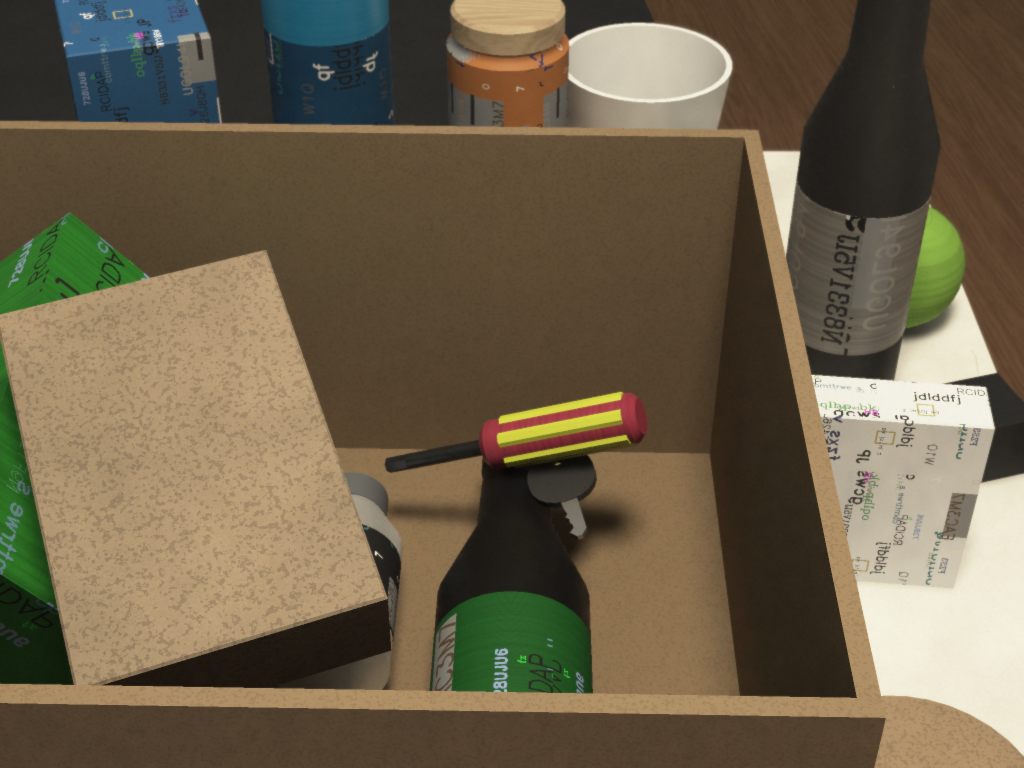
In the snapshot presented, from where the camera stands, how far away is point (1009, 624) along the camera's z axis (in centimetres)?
64.1

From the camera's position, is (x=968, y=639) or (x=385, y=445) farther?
(x=385, y=445)

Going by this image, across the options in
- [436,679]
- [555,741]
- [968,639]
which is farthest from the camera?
[968,639]

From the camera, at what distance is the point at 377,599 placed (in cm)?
44.6

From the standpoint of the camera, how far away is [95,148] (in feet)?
2.054

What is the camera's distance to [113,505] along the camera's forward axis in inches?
18.15

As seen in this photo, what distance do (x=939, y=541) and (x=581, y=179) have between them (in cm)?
21.1

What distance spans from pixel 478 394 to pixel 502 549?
13.0 centimetres

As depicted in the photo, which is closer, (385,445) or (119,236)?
(119,236)

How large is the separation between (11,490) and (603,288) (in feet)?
0.883

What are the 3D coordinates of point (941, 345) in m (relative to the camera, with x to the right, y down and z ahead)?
(0.220, -0.020, 0.793)

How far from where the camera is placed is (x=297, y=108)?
81.0cm

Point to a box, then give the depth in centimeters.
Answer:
[905,472], 62.0 centimeters

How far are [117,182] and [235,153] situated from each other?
2.06 inches

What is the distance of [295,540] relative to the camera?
1.497 ft

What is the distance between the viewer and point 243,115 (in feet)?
3.231

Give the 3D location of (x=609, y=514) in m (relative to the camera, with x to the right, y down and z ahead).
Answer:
(0.043, 0.058, 0.688)

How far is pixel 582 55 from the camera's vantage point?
840 millimetres
